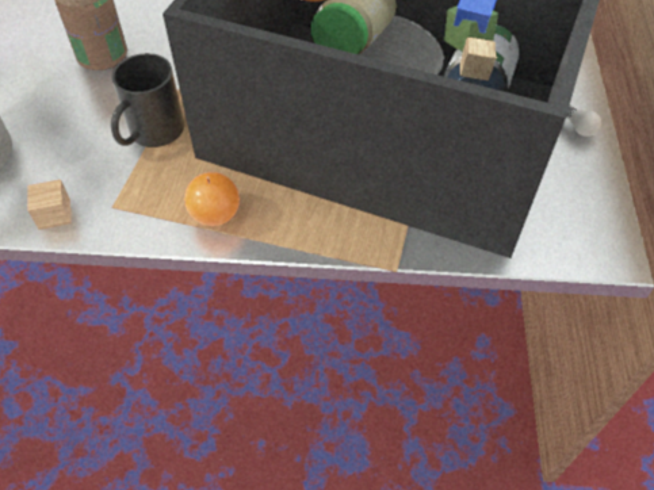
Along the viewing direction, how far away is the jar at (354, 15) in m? 0.760
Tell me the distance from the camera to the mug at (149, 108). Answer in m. 0.821
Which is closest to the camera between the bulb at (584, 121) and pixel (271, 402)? bulb at (584, 121)
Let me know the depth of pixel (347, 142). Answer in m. 0.733
